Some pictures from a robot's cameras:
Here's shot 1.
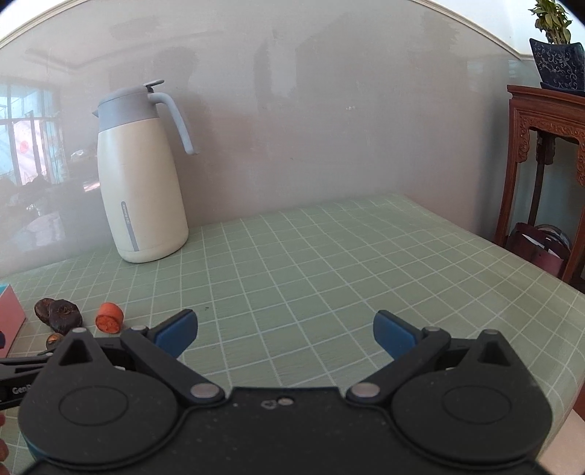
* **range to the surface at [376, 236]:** 39.8cm
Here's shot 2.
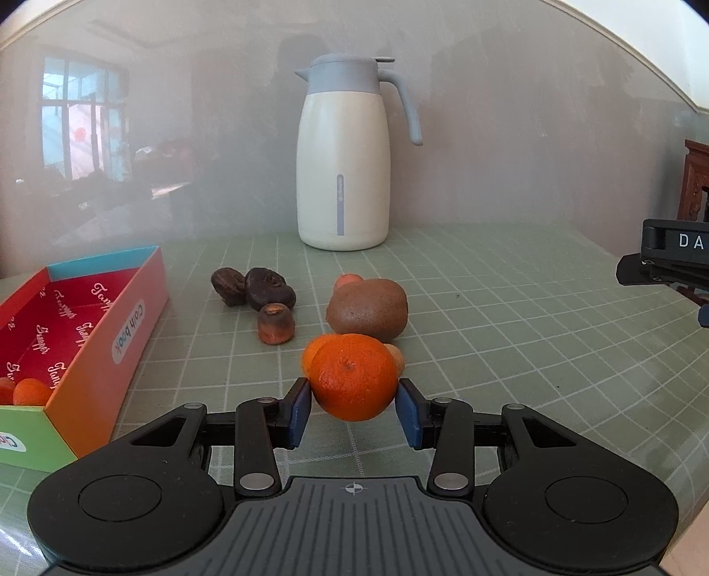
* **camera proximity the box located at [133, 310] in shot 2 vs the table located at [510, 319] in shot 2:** the box
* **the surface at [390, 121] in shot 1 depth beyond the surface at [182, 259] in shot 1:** 16.5cm
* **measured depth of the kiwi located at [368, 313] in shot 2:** 23.1cm
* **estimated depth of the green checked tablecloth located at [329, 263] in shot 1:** 34.4cm
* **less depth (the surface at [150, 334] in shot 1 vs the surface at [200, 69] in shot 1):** the surface at [150, 334] in shot 1
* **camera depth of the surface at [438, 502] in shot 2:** 5.4cm
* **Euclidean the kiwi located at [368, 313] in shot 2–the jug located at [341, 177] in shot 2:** 22.3cm
